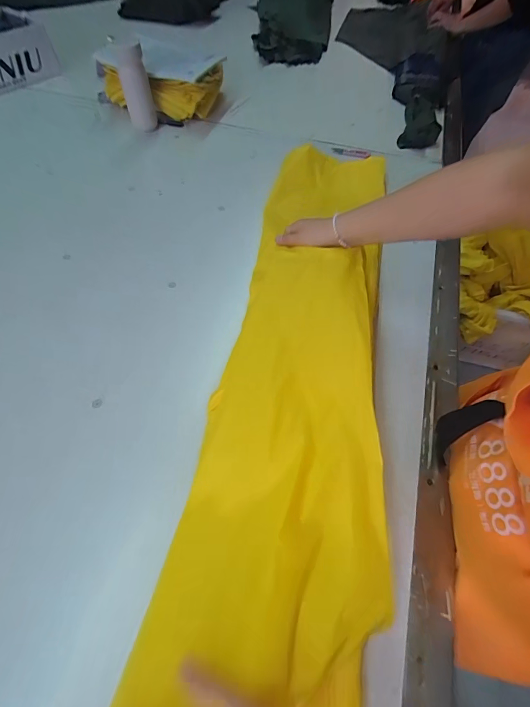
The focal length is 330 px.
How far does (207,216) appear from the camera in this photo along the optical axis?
84.0 cm

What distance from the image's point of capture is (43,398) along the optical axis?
59.4 centimetres

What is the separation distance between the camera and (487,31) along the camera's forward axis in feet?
4.423

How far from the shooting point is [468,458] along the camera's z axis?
14.70 inches

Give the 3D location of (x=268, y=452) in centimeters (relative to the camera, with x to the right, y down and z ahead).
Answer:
(0.4, 11.1, 37.1)

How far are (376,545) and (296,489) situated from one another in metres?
0.089

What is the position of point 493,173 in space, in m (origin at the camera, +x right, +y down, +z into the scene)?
(0.222, -0.175, 0.322)

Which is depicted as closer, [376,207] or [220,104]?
[376,207]

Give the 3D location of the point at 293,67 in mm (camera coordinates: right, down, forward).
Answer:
(98, -978, 1131)

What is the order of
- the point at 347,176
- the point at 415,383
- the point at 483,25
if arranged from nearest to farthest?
the point at 415,383
the point at 347,176
the point at 483,25

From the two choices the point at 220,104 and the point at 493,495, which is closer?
the point at 493,495

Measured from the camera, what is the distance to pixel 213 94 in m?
0.880

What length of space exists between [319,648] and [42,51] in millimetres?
1508

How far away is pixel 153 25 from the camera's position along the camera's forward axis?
1423 millimetres

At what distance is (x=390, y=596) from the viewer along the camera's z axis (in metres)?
0.296

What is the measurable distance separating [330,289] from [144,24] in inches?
70.85

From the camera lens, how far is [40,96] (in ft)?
3.239

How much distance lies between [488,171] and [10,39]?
1.294 metres

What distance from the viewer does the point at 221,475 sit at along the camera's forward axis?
377 mm

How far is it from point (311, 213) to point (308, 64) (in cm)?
73.6

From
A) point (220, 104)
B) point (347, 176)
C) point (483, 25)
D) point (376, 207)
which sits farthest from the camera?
point (483, 25)

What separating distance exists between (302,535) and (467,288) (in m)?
1.121

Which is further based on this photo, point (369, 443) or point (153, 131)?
point (153, 131)
